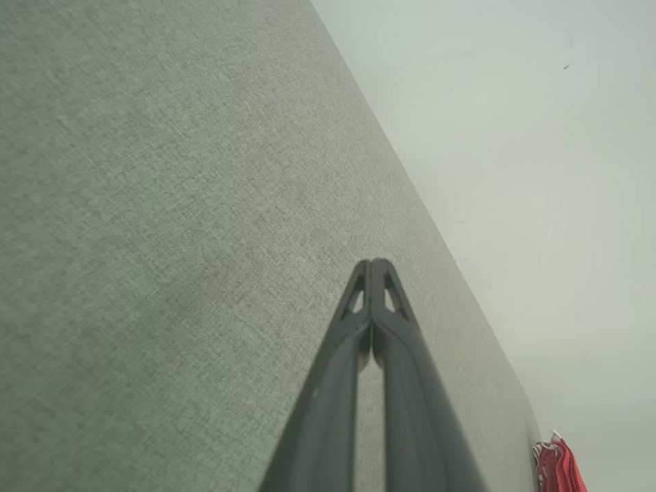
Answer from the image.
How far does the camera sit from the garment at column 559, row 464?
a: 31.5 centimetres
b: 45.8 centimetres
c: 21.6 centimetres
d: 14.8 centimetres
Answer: b
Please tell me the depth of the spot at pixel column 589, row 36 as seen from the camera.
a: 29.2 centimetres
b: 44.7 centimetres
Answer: b
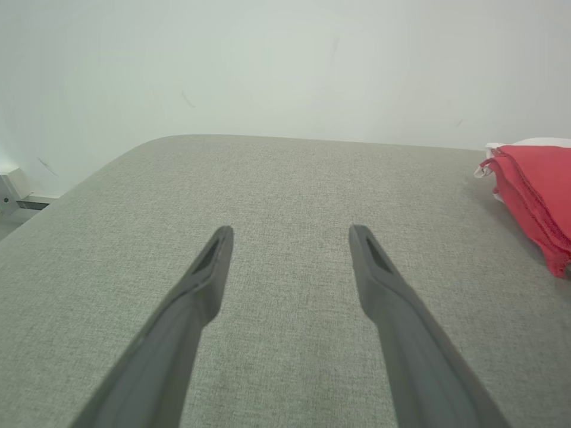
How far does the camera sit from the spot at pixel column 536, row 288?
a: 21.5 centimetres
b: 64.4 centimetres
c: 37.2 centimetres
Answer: a
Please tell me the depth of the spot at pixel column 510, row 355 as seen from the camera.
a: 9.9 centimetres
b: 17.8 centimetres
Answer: b
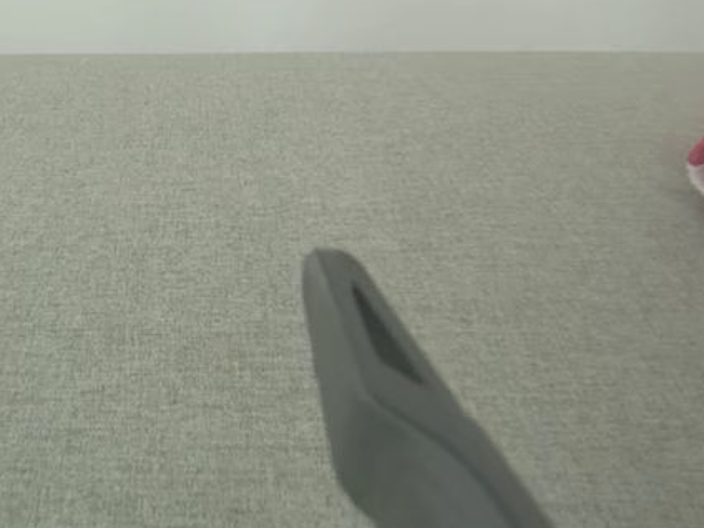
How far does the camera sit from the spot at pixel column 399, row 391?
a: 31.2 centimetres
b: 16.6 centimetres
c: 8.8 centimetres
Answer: c
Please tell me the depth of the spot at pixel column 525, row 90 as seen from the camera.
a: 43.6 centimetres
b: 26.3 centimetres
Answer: a
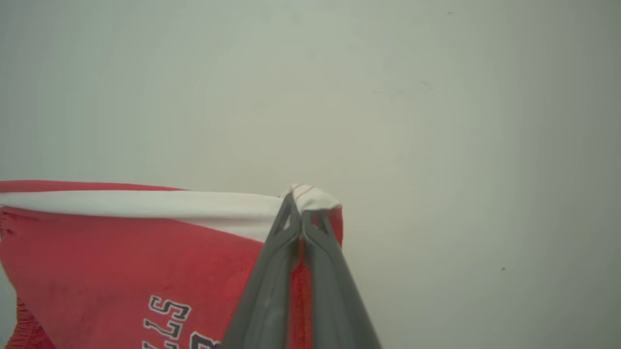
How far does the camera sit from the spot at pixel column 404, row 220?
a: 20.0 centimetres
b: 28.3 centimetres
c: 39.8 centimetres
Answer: c
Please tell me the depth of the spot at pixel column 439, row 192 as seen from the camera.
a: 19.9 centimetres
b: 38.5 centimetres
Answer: b
